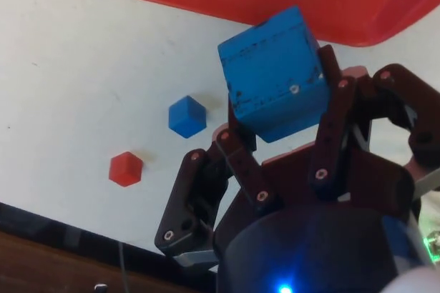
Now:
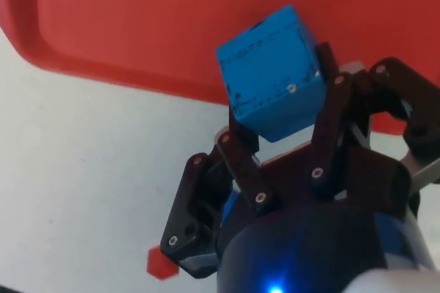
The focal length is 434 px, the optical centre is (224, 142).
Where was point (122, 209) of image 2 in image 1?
[83, 115]
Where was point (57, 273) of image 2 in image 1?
[23, 178]
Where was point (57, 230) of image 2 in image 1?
[18, 135]
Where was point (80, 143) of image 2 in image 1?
[32, 43]
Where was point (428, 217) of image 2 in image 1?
[386, 129]
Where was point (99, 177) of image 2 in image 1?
[55, 81]
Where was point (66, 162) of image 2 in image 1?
[20, 64]
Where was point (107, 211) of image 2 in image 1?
[68, 118]
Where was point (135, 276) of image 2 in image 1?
[101, 183]
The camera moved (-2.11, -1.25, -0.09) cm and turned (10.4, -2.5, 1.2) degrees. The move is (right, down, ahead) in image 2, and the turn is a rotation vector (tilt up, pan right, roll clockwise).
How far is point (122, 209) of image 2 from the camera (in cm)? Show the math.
Match in image 1: (83, 115)
Lens distortion: small
With the camera's turn undone = (83, 115) rotated by (-10.4, 2.5, -1.2) degrees = (103, 197)
Disparity in x = 103 - 122 = -19 px
Pixels from centre = 103 - 224 = -121 px
Depth = (focal length * move right - pixels from centre * move ahead) / disparity = (434 * (-2.11) - (-121) * (-0.09)) / (-19) = (-915.74 - 10.89) / (-19) = -926.63 / (-19) = 48.8 cm
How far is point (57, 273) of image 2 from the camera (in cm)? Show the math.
Match in image 1: (23, 178)
Lens distortion: small
With the camera's turn undone = (23, 178) rotated by (-10.4, 2.5, -1.2) degrees = (41, 262)
Disparity in x = 41 - 57 = -16 px
Pixels from centre = 41 - 224 = -183 px
Depth = (focal length * move right - pixels from centre * move ahead) / disparity = (434 * (-2.11) - (-183) * (-0.09)) / (-16) = (-915.74 - 16.47) / (-16) = -932.21 / (-16) = 58.3 cm
